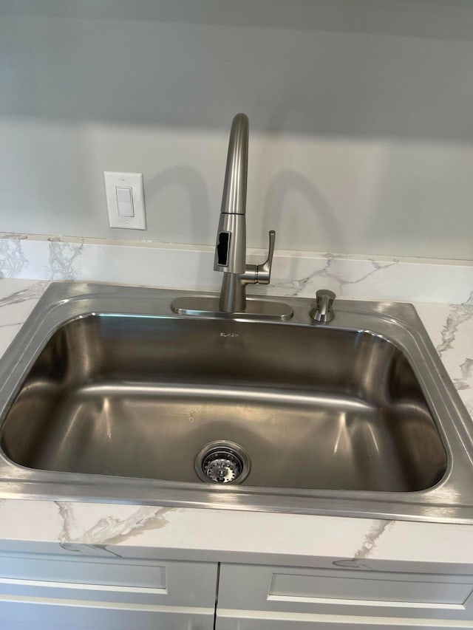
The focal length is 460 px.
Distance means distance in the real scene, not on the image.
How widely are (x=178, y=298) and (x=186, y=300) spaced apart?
0.02 metres

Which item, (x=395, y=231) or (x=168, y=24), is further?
(x=395, y=231)

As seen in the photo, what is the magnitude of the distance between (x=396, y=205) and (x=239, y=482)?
0.61 meters

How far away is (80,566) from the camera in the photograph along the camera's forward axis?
0.59 m

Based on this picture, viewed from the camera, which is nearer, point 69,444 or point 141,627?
point 141,627

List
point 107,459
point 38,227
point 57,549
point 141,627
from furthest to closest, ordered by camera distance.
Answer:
1. point 38,227
2. point 107,459
3. point 141,627
4. point 57,549

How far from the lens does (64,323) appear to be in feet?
2.92

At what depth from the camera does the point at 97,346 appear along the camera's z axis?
96 centimetres

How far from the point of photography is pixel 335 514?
22.8 inches

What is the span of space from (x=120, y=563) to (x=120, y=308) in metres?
0.49

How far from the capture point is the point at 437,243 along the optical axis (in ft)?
3.18

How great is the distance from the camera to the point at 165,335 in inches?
37.3

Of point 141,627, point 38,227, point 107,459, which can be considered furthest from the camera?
point 38,227

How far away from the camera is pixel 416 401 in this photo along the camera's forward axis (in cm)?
80

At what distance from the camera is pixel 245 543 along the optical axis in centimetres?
54

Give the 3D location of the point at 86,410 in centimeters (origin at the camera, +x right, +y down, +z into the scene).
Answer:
(-30, 19, 92)

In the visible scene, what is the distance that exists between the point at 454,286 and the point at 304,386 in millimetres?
383

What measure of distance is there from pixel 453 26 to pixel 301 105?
0.88 ft

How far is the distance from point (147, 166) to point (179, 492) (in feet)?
2.00

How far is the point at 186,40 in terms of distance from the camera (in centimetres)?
79

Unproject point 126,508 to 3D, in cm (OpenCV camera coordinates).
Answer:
(-14, 24, 57)

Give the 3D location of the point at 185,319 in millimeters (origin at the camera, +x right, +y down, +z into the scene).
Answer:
(-103, 9, 928)

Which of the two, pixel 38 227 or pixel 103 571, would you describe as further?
pixel 38 227
